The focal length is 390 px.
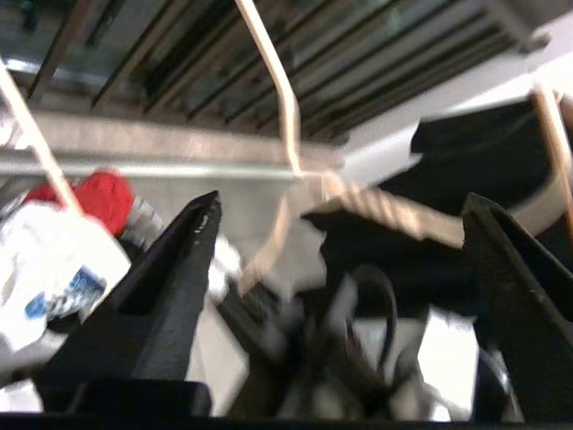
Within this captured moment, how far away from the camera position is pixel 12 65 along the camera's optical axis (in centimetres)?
84.1

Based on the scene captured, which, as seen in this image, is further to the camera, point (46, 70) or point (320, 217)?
point (320, 217)

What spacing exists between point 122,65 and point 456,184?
29.75 inches

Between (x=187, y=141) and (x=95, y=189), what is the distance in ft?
1.22

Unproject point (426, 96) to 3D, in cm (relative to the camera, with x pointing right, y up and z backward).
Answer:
(49.9, 42.2, -135.8)

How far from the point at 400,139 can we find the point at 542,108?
91.1 cm

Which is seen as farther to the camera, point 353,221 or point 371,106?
point 371,106

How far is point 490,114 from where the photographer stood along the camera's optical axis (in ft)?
2.39

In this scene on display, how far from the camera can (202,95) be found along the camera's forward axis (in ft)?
3.53

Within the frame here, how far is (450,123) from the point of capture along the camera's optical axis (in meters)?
0.78

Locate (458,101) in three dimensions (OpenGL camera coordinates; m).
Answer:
(0.585, 0.386, -1.287)

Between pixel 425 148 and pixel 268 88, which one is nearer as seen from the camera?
pixel 425 148

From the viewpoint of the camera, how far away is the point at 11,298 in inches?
28.63

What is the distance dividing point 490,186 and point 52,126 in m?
1.00

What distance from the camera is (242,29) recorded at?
0.82m

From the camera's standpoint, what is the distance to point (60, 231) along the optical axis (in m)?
0.79

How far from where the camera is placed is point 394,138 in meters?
1.51
